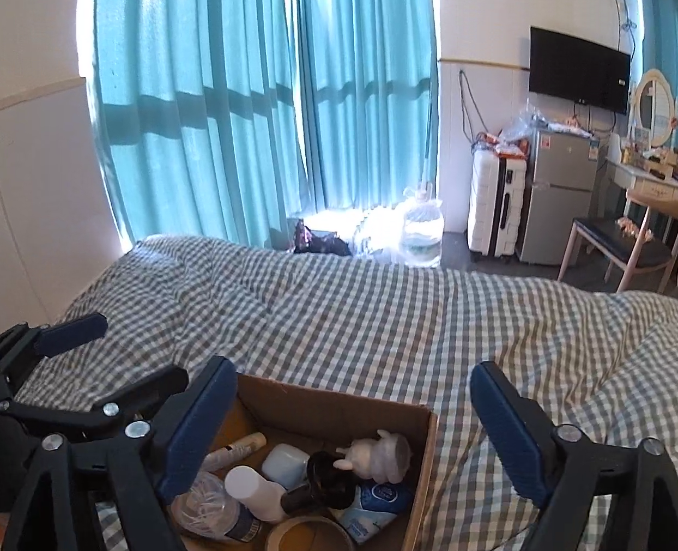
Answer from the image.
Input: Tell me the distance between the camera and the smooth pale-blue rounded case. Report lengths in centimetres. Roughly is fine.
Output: 31 cm
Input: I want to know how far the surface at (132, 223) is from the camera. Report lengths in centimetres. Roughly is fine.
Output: 98 cm
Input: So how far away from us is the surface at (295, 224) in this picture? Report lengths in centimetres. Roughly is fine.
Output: 218 cm
